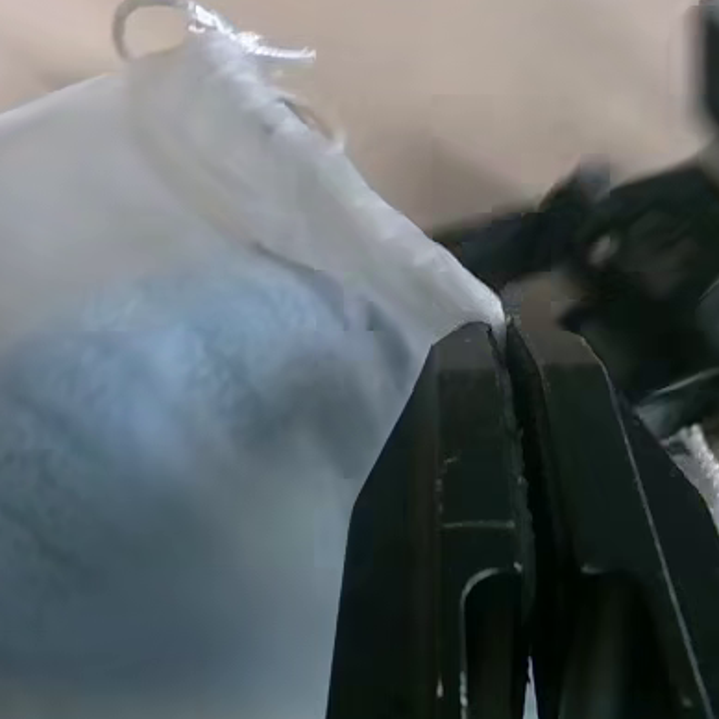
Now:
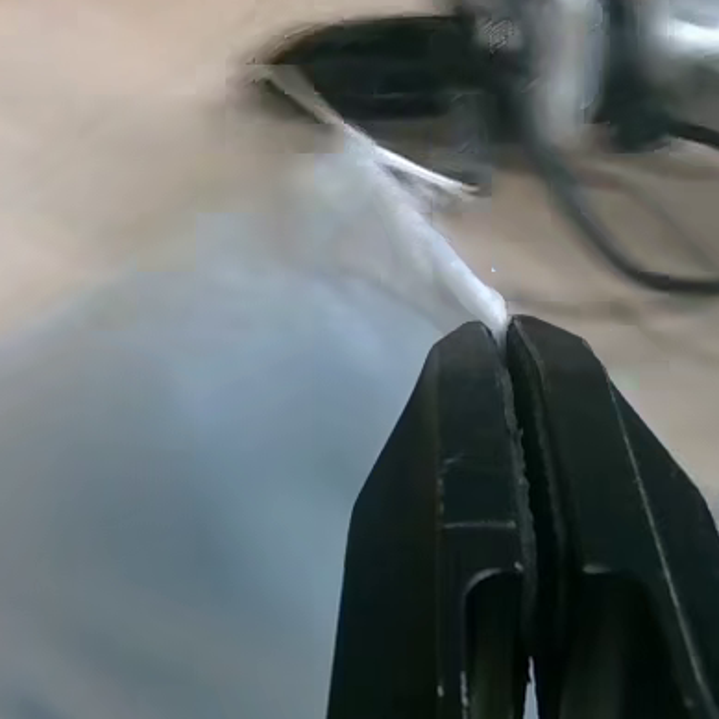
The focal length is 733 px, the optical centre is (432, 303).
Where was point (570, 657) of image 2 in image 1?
on the gripper
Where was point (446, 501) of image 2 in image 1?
on the gripper
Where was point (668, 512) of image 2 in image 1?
on the gripper
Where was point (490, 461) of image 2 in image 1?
on the gripper
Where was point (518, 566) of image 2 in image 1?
on the gripper
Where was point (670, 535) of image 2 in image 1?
on the gripper
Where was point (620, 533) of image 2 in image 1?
on the gripper
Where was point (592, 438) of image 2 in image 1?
on the gripper
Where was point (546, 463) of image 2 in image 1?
on the gripper
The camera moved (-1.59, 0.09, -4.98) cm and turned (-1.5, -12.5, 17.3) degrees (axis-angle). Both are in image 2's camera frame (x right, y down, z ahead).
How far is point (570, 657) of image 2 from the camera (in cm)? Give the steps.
In image 1: it moves with the camera, so can't triangulate
Depth by eye ≈ 6.1 cm
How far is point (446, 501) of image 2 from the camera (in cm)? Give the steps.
In image 1: it moves with the camera, so can't triangulate
Depth by eye ≈ 6.2 cm
